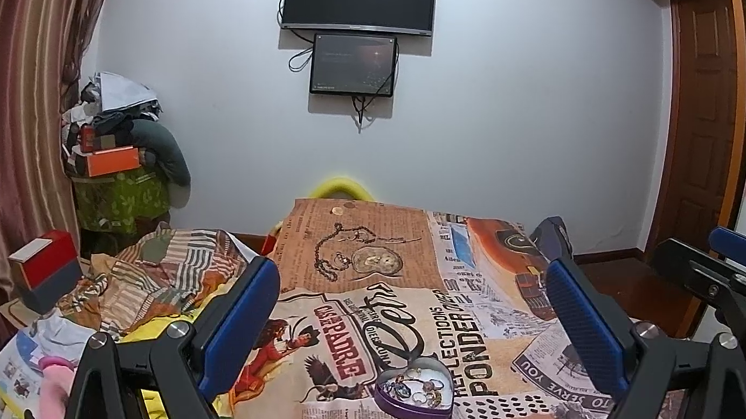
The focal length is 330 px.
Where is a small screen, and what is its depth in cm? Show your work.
Position in the image: (354, 64)
Edge pixels: (311, 62), (394, 67)
Span in the image = sqrt((394 - 311)^2 + (67 - 62)^2) = 83 px
True span ≈ 39.2 cm
Depth = focal length * true span / span in the image = 330 * 39.2 / 83 = 155.9 cm
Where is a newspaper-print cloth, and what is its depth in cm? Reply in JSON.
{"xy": [358, 267], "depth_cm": 77.4}
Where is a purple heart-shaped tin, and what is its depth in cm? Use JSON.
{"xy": [415, 391], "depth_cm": 34.4}
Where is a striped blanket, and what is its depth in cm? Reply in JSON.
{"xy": [164, 278], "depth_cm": 76.6}
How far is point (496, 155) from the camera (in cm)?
174.1
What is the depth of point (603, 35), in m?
1.697
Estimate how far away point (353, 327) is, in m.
0.475
